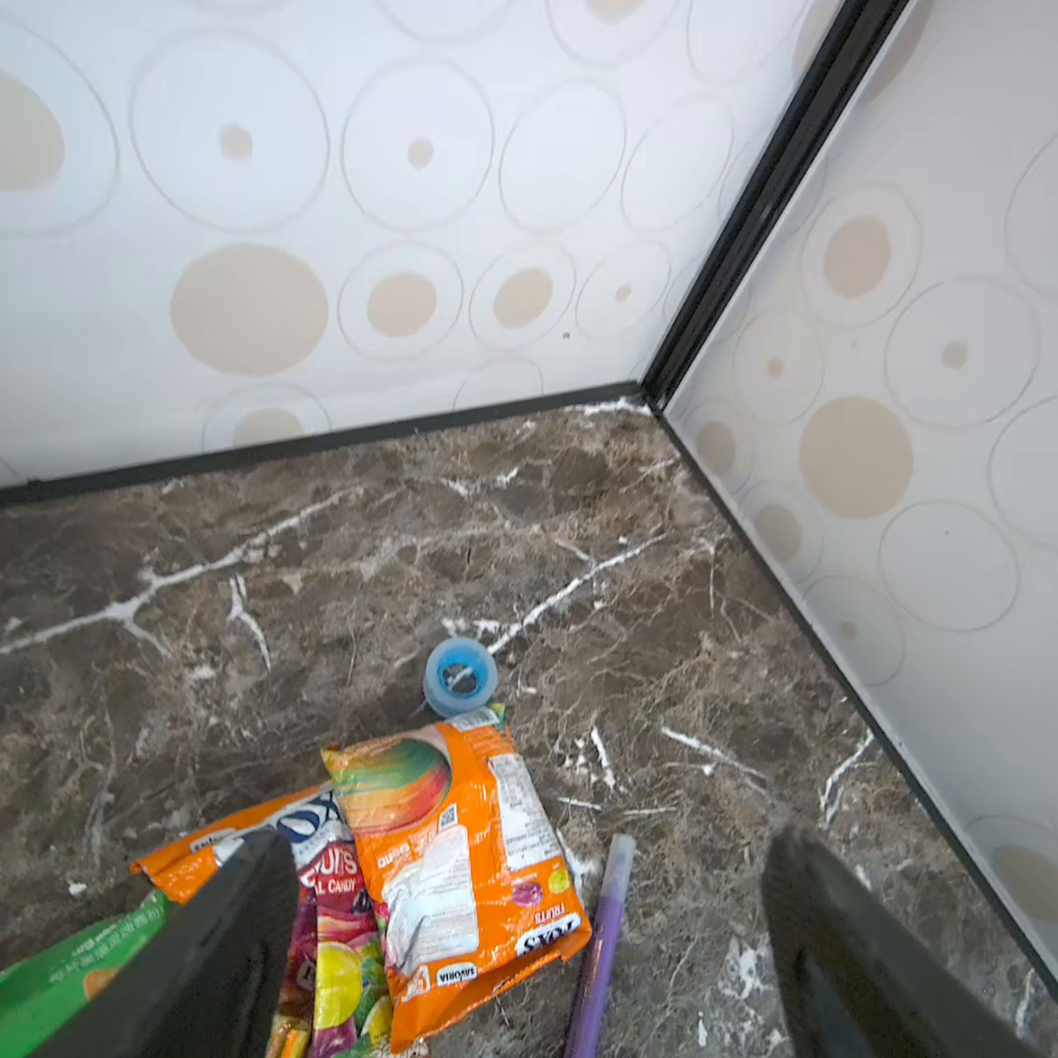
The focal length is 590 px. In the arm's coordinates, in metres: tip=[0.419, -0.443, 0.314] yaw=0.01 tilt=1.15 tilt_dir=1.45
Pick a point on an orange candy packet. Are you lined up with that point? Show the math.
Orange candy packet: at (459, 850)
Going straight down, the gripper lands at: (371, 977)
Offset right in the image ≈ 0.039 m
Offset up in the image ≈ 0.053 m
Image right, in the arm's axes = (cos(yaw), sin(yaw)) = (cos(0.01), sin(0.01)) = (1.000, 0.010)
Image up, in the arm's axes = (-sin(yaw), cos(yaw)) = (-0.010, 1.000)
Move = offset right · image right + offset up · image up = 0.039 · (1.000, 0.010) + 0.053 · (-0.010, 1.000) = (0.038, 0.053) m
New position = tip + move = (0.419, -0.443) + (0.038, 0.053) = (0.457, -0.390) m
Length of the move = √(0.038² + 0.053²) = 0.065 m
Lined up (within 0.02 m)? 0.065 ≥ 0.02, so no
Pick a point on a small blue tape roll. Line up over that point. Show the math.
Small blue tape roll: at (459, 651)
Going straight down, the gripper lands at: (371, 977)
Offset right in the image ≈ 0.036 m
Offset up in the image ≈ 0.174 m
Image right, in the arm's axes = (cos(yaw), sin(yaw)) = (cos(0.01), sin(0.01)) = (1.000, 0.010)
Image up, in the arm's axes = (-sin(yaw), cos(yaw)) = (-0.010, 1.000)
Move = offset right · image right + offset up · image up = 0.036 · (1.000, 0.010) + 0.174 · (-0.010, 1.000) = (0.034, 0.174) m
New position = tip + move = (0.419, -0.443) + (0.034, 0.174) = (0.453, -0.269) m
Length of the move = √(0.034² + 0.174²) = 0.177 m
Lined up to begin with (within 0.02 m)? 0.177 ≥ 0.02, so no
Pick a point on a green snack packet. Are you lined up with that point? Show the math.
Green snack packet: at (1, 1019)
Going straight down, the gripper lands at: (371, 977)
Offset right in the image ≈ -0.149 m
Offset up in the image ≈ -0.015 m
Image right, in the arm's axes = (cos(yaw), sin(yaw)) = (cos(0.01), sin(0.01)) = (1.000, 0.010)
Image up, in the arm's axes = (-sin(yaw), cos(yaw)) = (-0.010, 1.000)
Move = offset right · image right + offset up · image up = -0.149 · (1.000, 0.010) + (-0.015) · (-0.010, 1.000) = (-0.149, -0.016) m
New position = tip + move = (0.419, -0.443) + (-0.149, -0.016) = (0.270, -0.459) m
Length of the move = √((-0.149)² + (-0.016)²) = 0.150 m
Lined up (within 0.02 m)? 0.150 ≥ 0.02, so no
